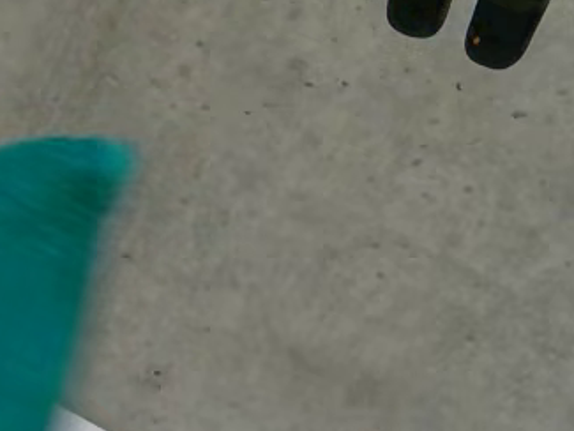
(1) Need depth of point (258,60) from the camera. Use centimetres. Tell me briefly.
Solution: Somewhere near 64.8 centimetres.
(2) Depth reading at point (532,412) (centimetres)? Tell me briefly.
Solution: Roughly 65.9 centimetres from the viewpoint.
(3) Guess how far point (544,237) is from the lens. Use centimetres. Tell me briefly.
Solution: 64.7 centimetres from the camera.
(4) how far between point (325,297) and point (532,412)
Use centimetres. Tell me briefly.
Solution: 21.3 centimetres
(5) From the viewpoint of this shot, is point (142,216) under 40 centimetres away? True or false?
Solution: false
(6) i need the depth for point (325,297)
Use centimetres. Tell me briefly.
Solution: Point (325,297) sits about 66.1 centimetres away.
(7) Less than 30 centimetres from the camera: is that where point (9,92) is? True or false?
Solution: false
(8) Please compute the straight-line distance between point (258,60) and point (534,279). Use centimetres. Tell me briefly.
Solution: The distance is about 31.8 centimetres.
